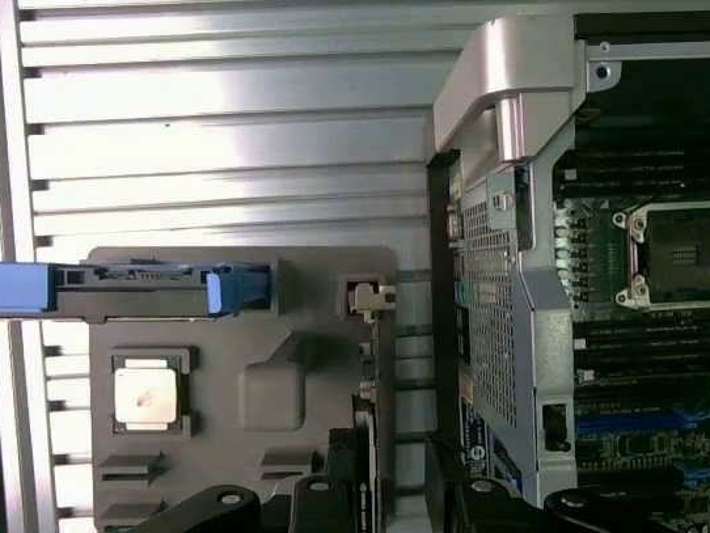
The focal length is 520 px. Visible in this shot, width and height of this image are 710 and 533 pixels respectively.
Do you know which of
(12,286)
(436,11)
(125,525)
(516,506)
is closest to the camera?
(516,506)

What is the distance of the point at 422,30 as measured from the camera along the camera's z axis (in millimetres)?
374

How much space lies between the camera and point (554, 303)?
8.24 inches

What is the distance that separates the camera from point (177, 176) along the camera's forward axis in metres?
0.379

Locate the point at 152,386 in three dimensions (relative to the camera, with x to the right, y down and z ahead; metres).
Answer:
(-0.139, 0.083, 0.354)

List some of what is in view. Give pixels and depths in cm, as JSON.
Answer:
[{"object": "gpu", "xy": [372, 418], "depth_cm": 29.9}]

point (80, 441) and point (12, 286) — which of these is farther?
point (80, 441)

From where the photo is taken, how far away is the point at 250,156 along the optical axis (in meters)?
0.377

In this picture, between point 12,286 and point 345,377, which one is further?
point 345,377

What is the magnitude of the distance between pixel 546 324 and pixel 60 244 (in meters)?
0.341

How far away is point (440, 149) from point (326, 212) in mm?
100

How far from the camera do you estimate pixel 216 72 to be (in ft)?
1.236

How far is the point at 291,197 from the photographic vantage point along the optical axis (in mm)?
378

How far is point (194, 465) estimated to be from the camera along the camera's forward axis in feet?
1.209

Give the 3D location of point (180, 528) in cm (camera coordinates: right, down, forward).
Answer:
(-2.9, 4.4, 8.5)

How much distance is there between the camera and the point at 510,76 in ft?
0.684

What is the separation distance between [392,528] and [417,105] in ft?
1.025

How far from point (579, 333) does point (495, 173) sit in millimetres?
178
